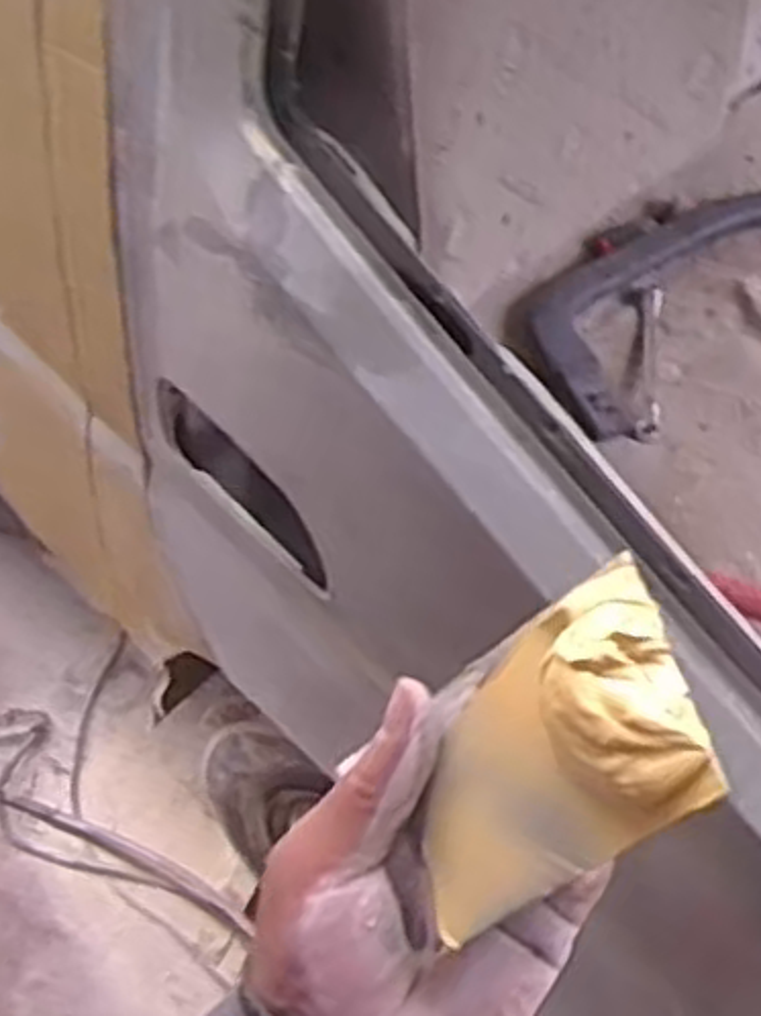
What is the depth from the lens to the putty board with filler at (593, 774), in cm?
36.4
